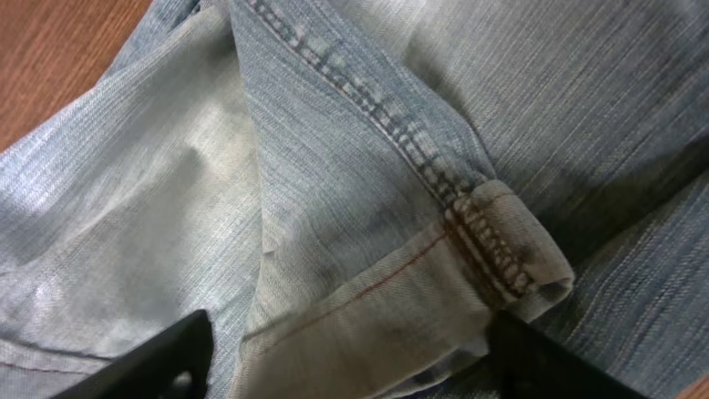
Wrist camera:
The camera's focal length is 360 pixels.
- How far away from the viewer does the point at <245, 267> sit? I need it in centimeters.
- 14.9 cm
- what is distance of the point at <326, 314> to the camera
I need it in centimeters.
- 12.0 cm
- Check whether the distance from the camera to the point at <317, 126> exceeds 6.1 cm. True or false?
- True
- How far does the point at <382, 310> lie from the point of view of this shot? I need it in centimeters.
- 11.0 cm
